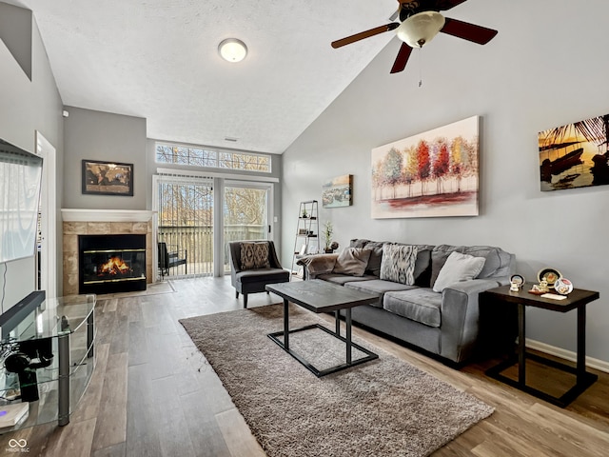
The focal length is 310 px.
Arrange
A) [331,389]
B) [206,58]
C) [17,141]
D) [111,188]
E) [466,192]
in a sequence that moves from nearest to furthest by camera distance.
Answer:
[331,389]
[17,141]
[466,192]
[206,58]
[111,188]

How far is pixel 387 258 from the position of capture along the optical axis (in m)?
3.73

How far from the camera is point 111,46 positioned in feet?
12.3

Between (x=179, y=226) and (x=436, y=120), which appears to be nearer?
(x=436, y=120)

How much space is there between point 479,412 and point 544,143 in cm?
224

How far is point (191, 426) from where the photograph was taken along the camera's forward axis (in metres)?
1.76

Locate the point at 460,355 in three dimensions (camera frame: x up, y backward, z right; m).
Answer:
(-0.96, -2.37, 1.17)

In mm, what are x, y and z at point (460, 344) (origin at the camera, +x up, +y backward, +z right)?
(-868, -2361, 1168)

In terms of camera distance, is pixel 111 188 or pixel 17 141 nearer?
pixel 17 141

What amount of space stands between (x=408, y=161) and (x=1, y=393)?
4080 millimetres

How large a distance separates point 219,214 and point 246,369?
4598 mm

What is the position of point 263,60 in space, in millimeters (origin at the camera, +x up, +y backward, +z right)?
(2253, -4219, -555)

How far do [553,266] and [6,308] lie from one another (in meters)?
4.39

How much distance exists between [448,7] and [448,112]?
5.24 feet

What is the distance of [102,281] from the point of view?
195 inches

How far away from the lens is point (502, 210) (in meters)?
3.04

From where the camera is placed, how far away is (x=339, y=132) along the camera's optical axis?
5262 mm

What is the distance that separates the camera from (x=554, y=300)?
81.3 inches

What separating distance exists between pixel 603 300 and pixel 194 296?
4.63 meters

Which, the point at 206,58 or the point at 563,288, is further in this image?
the point at 206,58

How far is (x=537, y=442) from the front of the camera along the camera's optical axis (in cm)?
161

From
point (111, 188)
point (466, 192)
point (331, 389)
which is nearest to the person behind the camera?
point (331, 389)

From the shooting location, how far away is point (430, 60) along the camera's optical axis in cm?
367
